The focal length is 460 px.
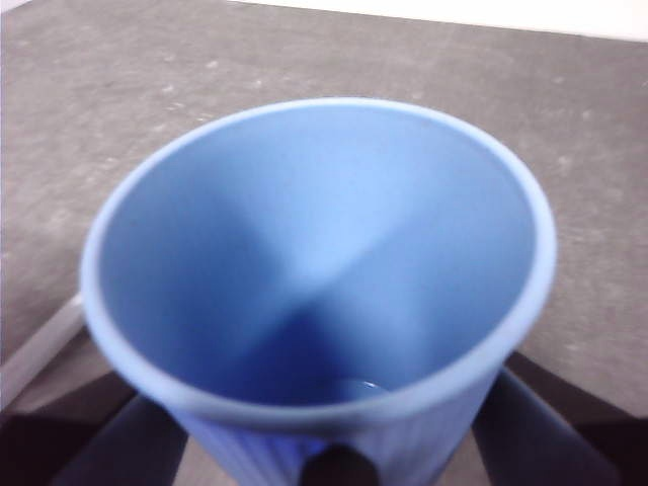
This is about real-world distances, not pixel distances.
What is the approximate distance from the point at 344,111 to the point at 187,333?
0.206 ft

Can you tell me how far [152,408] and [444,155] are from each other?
0.081 meters

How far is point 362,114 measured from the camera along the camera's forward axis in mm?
106

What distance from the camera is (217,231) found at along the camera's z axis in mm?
111

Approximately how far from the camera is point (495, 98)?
0.466 meters

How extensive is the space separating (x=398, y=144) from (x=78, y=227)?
0.336 metres

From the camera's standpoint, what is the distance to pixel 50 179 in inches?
16.02

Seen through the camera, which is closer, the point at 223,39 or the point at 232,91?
the point at 232,91

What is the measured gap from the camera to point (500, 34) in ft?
1.866

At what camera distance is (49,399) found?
26.3 centimetres

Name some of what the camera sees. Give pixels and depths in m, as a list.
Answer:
- cup (325,272): 0.133 m

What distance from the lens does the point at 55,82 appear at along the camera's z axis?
0.534 meters

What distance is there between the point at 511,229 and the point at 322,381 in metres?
0.094

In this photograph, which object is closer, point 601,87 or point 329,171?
point 329,171

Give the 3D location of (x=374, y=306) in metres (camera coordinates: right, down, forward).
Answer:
(0.013, 0.019, 0.136)

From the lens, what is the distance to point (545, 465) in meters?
0.087

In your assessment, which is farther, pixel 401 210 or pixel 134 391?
pixel 401 210

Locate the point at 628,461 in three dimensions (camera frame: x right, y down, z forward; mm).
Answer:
(43, 32, 66)
